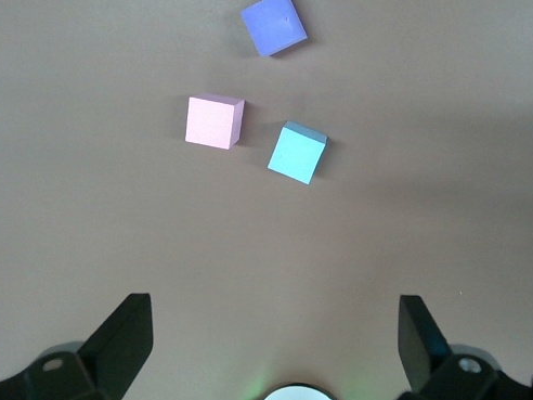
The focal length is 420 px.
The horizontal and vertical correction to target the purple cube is 2.3 centimeters left and 19.9 centimeters up.
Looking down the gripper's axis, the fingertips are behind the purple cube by 37.0 centimeters.
